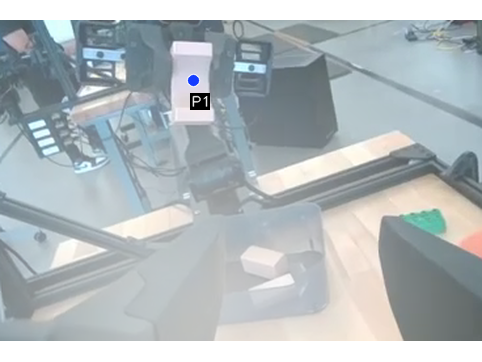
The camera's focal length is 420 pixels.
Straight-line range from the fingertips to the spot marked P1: 12.1 inches.
